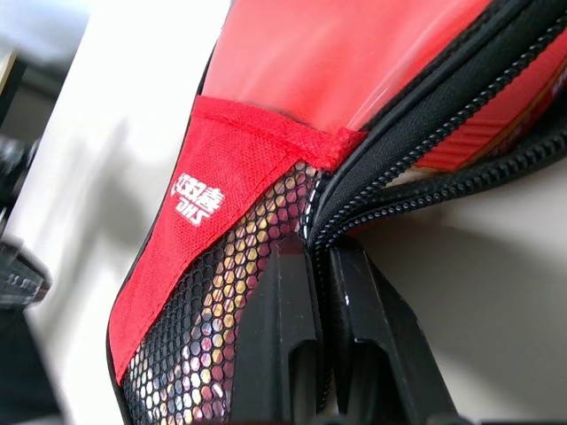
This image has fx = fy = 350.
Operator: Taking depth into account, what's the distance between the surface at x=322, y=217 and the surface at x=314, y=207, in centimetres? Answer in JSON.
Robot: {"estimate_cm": 0.6}
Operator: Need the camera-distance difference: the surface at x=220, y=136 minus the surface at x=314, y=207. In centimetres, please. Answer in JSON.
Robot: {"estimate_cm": 3.9}
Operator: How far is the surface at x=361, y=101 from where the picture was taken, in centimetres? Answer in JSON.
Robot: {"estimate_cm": 9.0}
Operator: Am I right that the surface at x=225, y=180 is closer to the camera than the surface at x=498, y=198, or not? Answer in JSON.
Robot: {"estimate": false}
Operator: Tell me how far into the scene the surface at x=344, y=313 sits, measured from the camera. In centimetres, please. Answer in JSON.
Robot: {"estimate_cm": 6.5}
